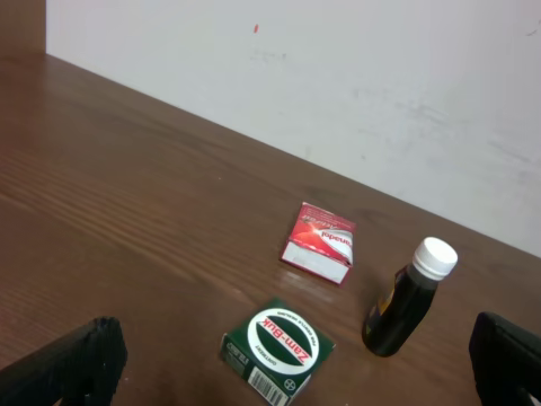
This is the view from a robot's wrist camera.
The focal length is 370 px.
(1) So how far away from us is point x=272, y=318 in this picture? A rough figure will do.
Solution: 28 cm
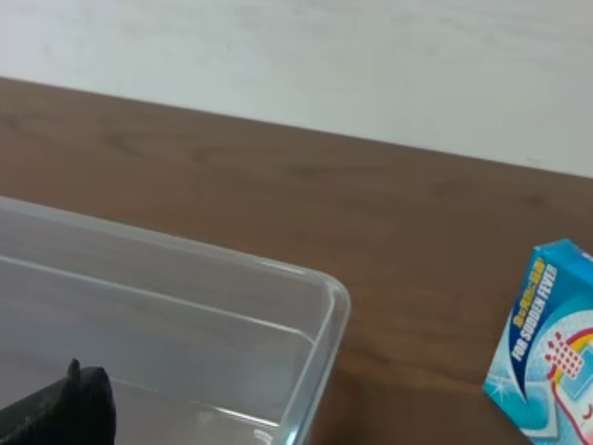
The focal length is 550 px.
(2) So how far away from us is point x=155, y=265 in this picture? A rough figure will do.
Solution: 27 cm
